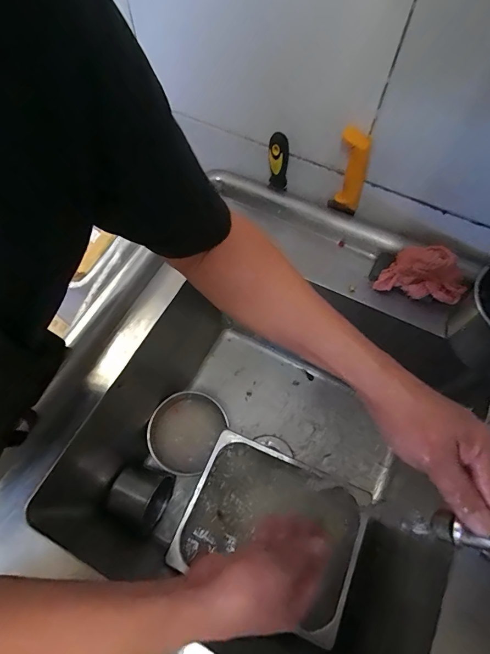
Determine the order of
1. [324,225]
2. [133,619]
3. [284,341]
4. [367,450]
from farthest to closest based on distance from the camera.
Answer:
[367,450] > [324,225] > [284,341] > [133,619]

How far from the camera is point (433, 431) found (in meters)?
0.27

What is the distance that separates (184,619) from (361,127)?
619 millimetres

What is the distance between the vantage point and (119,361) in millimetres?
583

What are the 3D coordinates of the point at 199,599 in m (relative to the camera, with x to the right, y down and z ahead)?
(-0.035, 0.207, 0.281)

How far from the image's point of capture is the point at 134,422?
79.1cm

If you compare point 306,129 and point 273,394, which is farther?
point 273,394

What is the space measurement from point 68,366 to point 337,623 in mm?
607

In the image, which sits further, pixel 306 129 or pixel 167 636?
pixel 306 129

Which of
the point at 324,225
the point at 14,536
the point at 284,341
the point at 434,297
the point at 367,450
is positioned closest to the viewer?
the point at 284,341

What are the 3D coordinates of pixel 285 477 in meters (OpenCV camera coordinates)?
(0.081, 0.298, 0.735)

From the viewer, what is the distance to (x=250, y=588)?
0.29 m

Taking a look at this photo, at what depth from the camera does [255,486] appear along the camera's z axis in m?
0.72

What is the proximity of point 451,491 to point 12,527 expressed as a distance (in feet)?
1.67

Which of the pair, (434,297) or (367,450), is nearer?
(434,297)

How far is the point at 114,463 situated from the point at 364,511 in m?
0.50

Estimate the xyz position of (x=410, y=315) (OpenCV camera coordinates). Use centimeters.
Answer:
(26.7, -1.8, 59.7)

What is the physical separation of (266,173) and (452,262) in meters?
0.34

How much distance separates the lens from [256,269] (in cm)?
36.9

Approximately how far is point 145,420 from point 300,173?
590mm

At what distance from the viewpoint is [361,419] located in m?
0.86

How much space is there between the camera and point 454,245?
601mm

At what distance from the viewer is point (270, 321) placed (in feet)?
1.19
